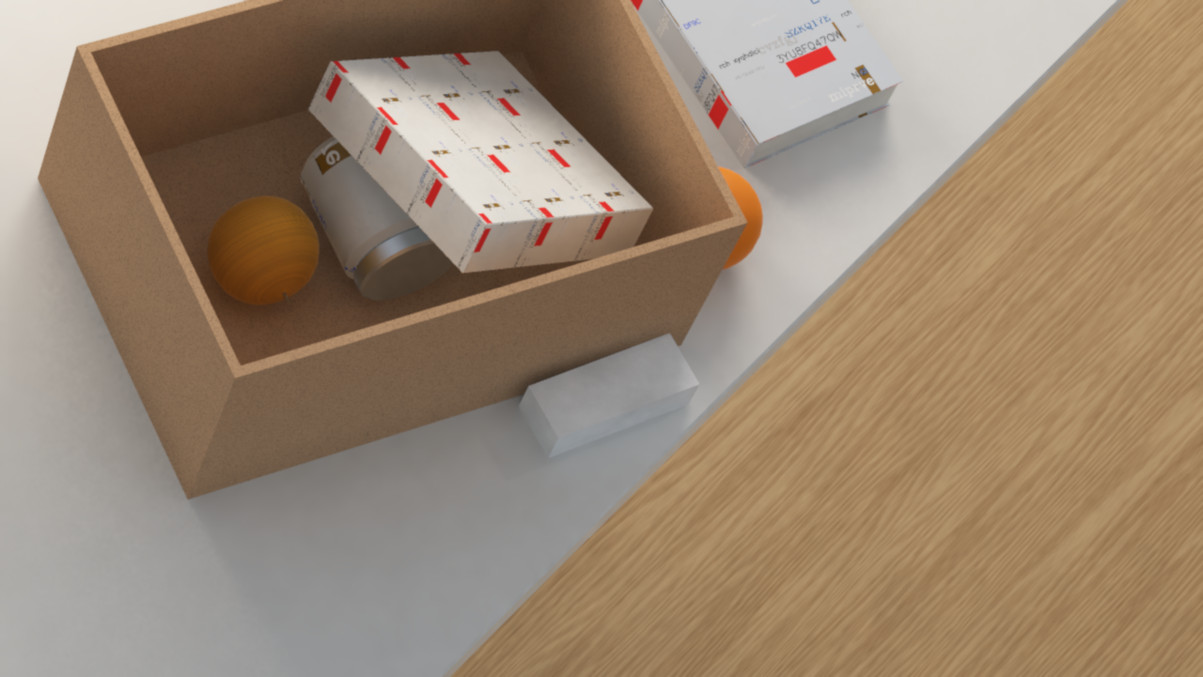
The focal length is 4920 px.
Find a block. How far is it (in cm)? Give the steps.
Location: (608, 395)
Edges: (529, 425), (687, 365)
Span in the image = sqrt((687 - 529)^2 + (425 - 365)^2) = 169 px
Physical span: about 11.9 cm
Depth = focal length * physical span / span in the image = 4920 * 11.9 / 169 = 346.4 cm
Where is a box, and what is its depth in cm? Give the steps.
Location: (479, 160)
Edges: (380, 58), (576, 259)
Span in the image = sqrt((576 - 380)^2 + (259 - 58)^2) = 281 px
Physical span: about 19.4 cm
Depth = focal length * physical span / span in the image = 4920 * 19.4 / 281 = 339.7 cm
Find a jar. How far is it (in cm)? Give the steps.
Location: (368, 227)
Edges: (303, 168), (417, 289)
Span in the image = sqrt((417 - 303)^2 + (289 - 168)^2) = 166 px
Physical span: about 11.4 cm
Depth = focal length * physical span / span in the image = 4920 * 11.4 / 166 = 337.9 cm
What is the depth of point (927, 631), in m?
4.18
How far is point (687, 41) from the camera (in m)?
3.52
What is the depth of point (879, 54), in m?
3.56
